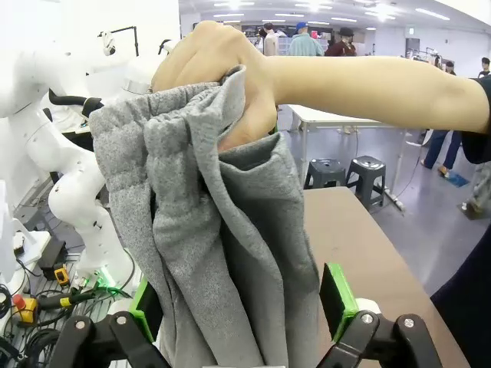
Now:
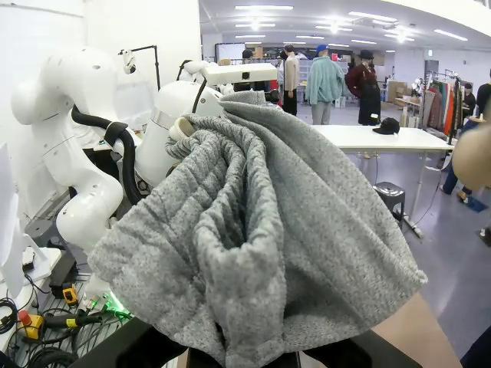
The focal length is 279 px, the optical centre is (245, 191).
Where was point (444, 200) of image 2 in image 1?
[425, 174]
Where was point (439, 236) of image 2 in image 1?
[420, 209]
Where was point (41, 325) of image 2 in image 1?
[35, 307]
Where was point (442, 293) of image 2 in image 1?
[425, 264]
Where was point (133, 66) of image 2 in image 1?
[112, 47]
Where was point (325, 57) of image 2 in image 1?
[305, 34]
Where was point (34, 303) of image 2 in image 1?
[26, 289]
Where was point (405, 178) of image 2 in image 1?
[386, 152]
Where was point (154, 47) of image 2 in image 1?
[134, 28]
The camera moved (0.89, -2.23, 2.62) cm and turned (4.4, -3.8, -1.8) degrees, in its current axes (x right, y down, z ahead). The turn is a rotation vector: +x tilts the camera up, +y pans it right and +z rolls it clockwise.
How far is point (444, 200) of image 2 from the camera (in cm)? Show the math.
Match in image 1: (425, 174)
Lens distortion: too large to triangulate
Depth by eye ≈ 266.3 cm
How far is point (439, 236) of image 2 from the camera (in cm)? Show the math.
Match in image 1: (420, 209)
Lens distortion: too large to triangulate
Depth by eye ≈ 211.1 cm
